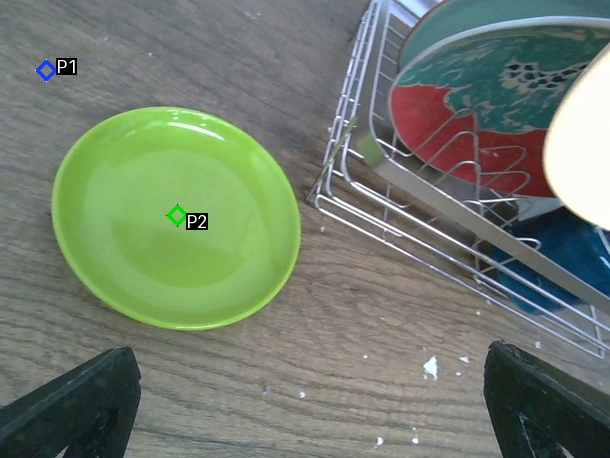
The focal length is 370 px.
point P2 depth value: 24.7 cm
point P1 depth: 24.0 cm
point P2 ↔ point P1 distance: 12.5 cm
